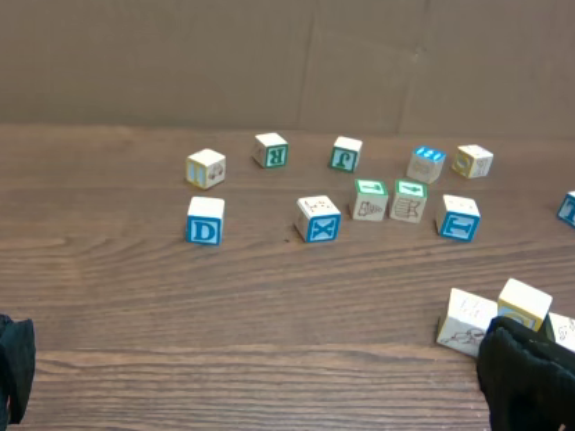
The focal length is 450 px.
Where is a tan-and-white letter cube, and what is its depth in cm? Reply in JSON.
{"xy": [470, 312], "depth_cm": 30.3}
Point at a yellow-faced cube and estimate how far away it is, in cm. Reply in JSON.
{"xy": [523, 301], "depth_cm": 31.4}
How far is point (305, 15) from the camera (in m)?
0.567
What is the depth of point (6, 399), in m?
0.089
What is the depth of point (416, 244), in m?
0.415
